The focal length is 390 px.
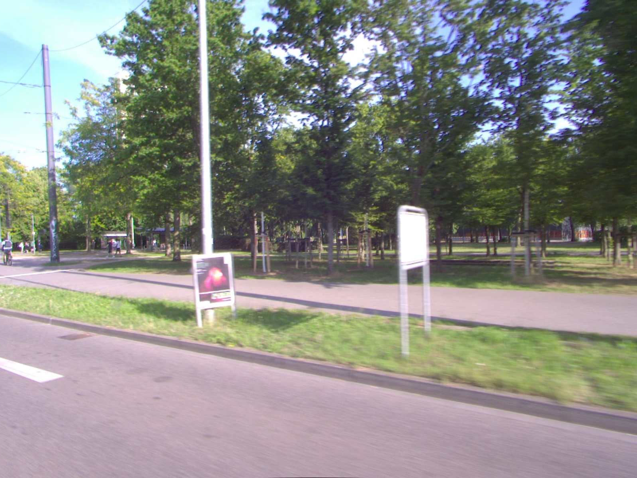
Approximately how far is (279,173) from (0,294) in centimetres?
1130

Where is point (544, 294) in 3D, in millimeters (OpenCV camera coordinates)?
(4792, 1134, 8355)

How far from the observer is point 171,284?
1211 cm

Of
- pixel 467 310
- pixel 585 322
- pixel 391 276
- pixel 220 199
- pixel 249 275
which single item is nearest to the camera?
pixel 585 322

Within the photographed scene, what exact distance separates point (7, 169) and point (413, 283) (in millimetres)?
44503

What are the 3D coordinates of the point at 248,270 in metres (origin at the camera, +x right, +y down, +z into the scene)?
(-3.03, 1.30, 16.74)

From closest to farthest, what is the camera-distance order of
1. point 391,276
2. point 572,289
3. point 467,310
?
1. point 467,310
2. point 572,289
3. point 391,276

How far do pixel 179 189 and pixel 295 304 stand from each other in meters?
10.4

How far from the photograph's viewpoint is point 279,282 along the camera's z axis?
11.6m

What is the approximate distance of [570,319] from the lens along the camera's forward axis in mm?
6122

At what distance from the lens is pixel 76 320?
24.9 ft

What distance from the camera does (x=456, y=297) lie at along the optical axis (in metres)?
8.32

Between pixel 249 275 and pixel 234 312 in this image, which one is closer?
pixel 234 312

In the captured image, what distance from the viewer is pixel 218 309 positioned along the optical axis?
7597mm

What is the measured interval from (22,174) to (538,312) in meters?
49.0

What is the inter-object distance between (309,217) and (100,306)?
704 centimetres

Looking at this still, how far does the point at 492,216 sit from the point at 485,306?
1789cm

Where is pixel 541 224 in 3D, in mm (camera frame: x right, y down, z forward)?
(13120, -803, 23211)

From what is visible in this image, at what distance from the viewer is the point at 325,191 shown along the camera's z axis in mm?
12582

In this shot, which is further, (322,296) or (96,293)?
(96,293)

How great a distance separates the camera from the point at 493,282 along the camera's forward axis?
10251 millimetres

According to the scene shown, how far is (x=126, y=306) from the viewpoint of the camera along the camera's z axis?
8327 mm

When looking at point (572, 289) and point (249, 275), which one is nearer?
point (572, 289)
